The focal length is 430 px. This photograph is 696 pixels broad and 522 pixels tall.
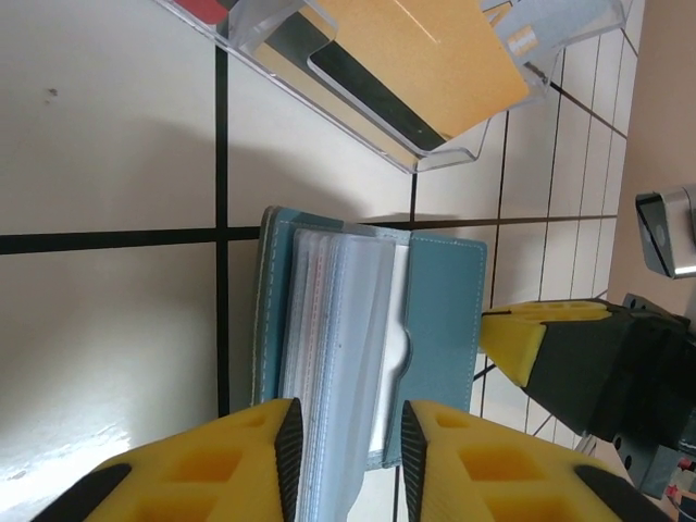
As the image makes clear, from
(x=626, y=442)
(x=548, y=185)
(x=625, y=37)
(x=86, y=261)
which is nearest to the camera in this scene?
(x=86, y=261)

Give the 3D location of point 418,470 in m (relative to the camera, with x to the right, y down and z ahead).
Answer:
(0.013, 0.036, 0.075)

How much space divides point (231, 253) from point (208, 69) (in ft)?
0.169

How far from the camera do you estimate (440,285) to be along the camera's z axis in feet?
0.647

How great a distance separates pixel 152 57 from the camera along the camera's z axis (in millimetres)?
105

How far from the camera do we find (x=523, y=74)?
150 mm

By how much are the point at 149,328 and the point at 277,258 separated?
0.128ft

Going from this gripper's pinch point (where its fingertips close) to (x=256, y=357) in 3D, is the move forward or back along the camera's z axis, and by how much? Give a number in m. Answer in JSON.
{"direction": "forward", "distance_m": 0.036}

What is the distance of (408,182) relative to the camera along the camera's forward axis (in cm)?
19.3

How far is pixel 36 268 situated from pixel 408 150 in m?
0.133

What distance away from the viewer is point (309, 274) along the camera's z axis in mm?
123

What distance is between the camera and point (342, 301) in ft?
0.417

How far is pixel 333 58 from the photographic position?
127mm

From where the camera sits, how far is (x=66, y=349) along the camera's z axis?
9.9 cm

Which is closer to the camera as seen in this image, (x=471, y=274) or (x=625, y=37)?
(x=471, y=274)

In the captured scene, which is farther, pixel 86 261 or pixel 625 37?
pixel 625 37

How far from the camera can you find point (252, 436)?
7.3 cm

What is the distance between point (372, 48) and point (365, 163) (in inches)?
1.94

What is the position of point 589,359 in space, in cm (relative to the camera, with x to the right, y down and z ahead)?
(11.2, 4.4, 19.5)

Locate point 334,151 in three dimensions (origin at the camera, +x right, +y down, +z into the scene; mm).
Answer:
(-4, -40, 156)

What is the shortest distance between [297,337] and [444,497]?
0.238ft

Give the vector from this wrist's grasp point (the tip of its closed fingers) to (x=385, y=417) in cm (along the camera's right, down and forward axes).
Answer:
(1.6, 3.2, 9.2)

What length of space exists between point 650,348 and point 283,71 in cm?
19.4

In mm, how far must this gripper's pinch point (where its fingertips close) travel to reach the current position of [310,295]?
41

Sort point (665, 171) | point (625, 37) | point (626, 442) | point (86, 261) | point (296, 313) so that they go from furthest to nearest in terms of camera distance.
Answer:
point (665, 171), point (625, 37), point (626, 442), point (296, 313), point (86, 261)

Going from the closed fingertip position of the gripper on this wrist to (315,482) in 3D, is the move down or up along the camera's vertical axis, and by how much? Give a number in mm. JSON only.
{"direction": "down", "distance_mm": 30}

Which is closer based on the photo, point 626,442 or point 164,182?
point 164,182
